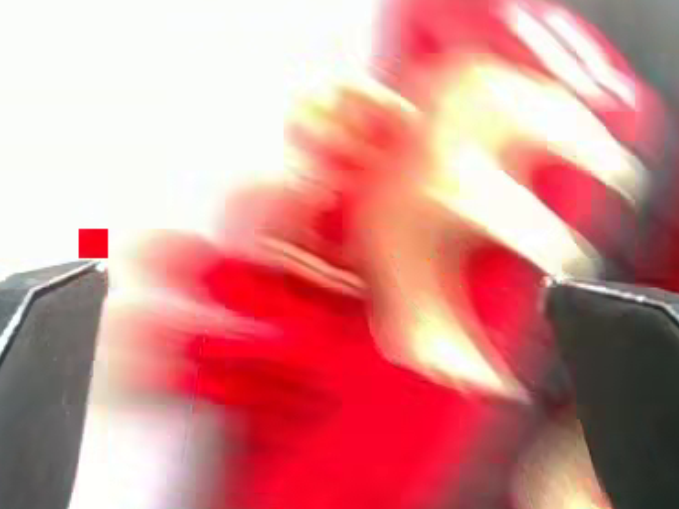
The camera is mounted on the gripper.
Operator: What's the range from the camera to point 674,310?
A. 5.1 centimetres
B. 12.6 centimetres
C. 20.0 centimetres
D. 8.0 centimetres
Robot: D
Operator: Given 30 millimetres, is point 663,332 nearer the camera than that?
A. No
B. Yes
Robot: A
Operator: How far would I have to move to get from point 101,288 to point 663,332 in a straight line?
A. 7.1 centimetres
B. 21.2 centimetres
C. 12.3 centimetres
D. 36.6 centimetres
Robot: A
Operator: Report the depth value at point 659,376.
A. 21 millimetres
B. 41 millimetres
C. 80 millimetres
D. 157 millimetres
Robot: C
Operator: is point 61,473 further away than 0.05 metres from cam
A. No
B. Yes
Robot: B
